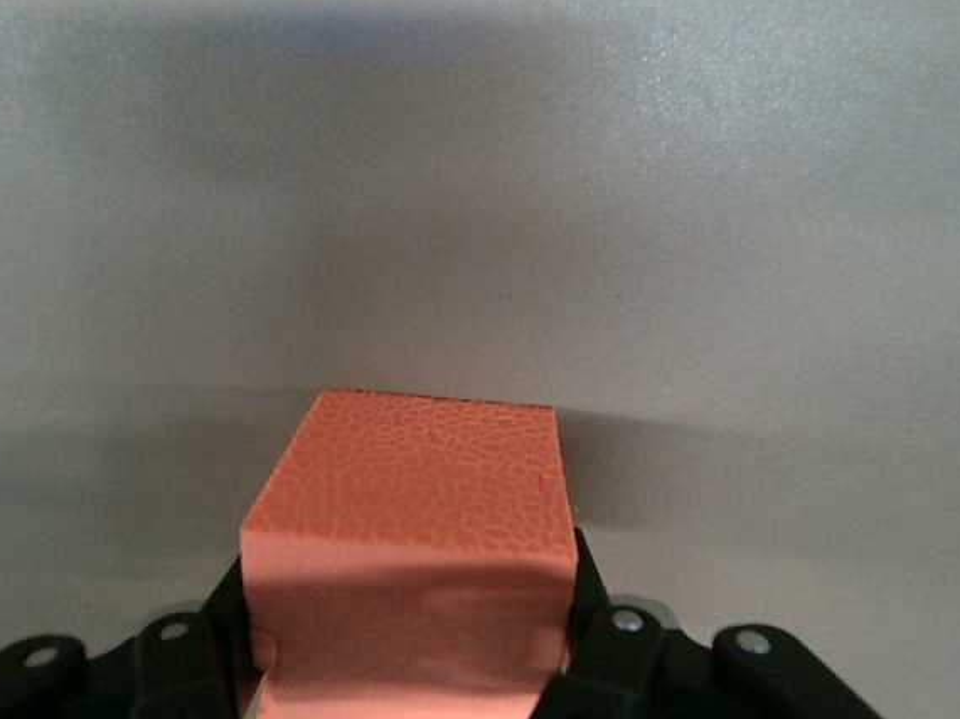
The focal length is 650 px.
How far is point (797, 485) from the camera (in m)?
0.166
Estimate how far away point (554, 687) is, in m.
0.089
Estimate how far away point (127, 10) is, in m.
0.137
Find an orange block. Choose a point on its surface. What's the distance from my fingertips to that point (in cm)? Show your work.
Where the fingertips would meet: at (419, 556), depth ≈ 16.4 cm
Orange block: at (411, 559), depth ≈ 11.7 cm
Ahead = object depth − fingertip depth = 11.7 − 16.4 = -4.7 cm
Right of the fingertips ≈ 0.2 cm
Down from the fingertips ≈ -1.6 cm
Straight-line distance = √(ahead² + right² + down²) = √((-4.7)² + 0.2² + (-1.6)²) = 5.0 cm
